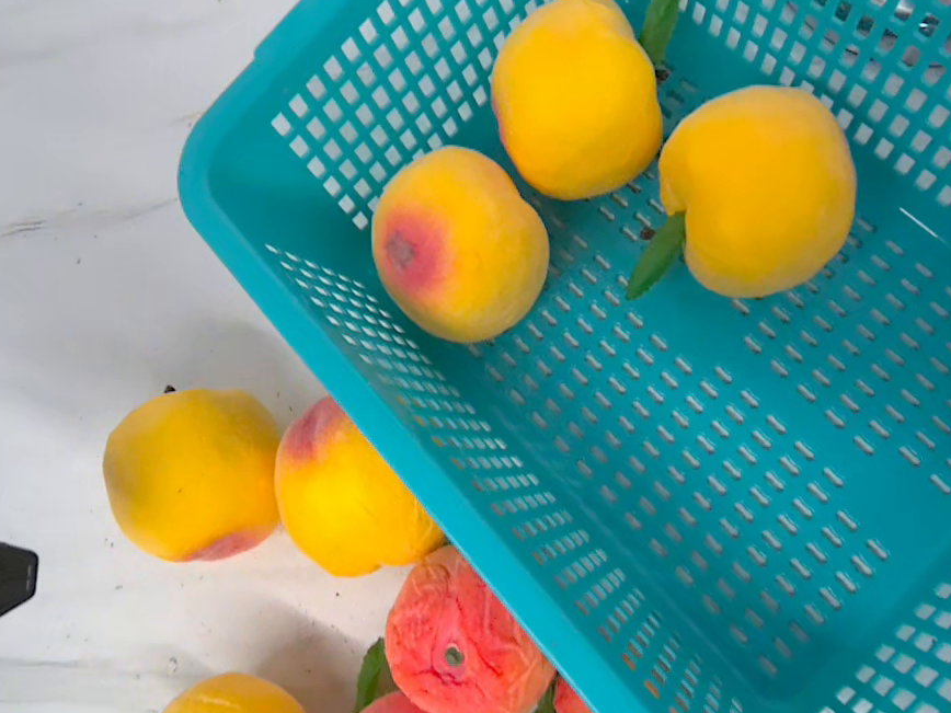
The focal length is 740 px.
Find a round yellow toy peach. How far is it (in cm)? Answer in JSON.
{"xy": [459, 237], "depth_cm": 30.4}
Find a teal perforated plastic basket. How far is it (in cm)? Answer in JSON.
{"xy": [912, 515], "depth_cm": 30.3}
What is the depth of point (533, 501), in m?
0.300
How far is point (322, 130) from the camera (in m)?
0.330
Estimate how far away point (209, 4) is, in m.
0.466
